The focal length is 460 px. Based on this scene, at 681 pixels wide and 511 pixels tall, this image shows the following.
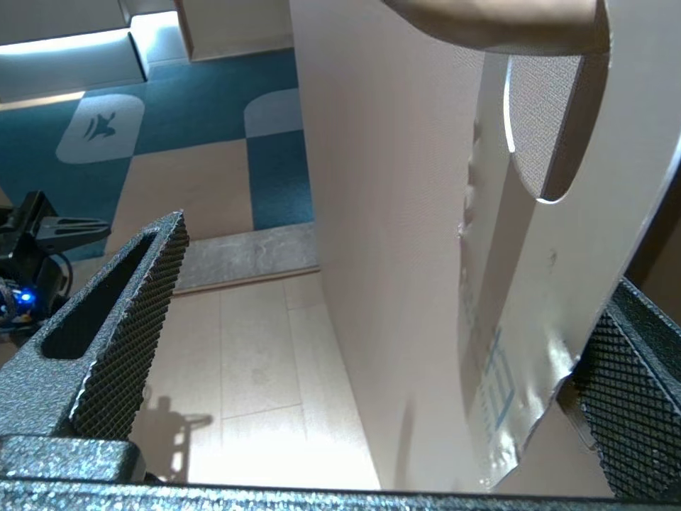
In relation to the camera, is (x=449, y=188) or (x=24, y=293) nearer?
(x=449, y=188)

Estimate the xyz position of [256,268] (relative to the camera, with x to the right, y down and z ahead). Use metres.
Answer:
(-0.266, 0.041, 1.434)

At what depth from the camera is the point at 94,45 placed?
2.535 m

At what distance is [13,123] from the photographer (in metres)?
2.566

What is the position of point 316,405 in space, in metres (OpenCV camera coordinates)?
(-0.061, 0.359, 1.099)

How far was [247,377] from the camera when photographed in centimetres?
118.6

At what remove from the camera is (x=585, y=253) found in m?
0.092

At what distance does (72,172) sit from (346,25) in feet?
6.634

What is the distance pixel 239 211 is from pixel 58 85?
182.2 cm

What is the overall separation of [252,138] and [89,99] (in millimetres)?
1319

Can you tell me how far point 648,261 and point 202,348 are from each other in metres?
1.257

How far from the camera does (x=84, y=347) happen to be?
0.272ft

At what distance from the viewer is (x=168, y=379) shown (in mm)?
1217

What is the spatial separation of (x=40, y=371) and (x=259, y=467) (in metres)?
1.052

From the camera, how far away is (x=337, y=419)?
1068mm

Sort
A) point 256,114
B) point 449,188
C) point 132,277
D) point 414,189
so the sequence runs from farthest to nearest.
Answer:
point 256,114 → point 414,189 → point 449,188 → point 132,277

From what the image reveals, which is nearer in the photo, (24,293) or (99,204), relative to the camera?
(24,293)

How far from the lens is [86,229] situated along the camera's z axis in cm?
49.9

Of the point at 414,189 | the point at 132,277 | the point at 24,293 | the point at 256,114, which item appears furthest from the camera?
the point at 256,114

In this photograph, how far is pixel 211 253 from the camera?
1.502 metres

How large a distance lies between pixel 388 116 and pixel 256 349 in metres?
0.981

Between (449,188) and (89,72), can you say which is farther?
(89,72)

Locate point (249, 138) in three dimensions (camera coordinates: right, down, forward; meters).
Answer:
(-0.410, -0.524, 2.037)
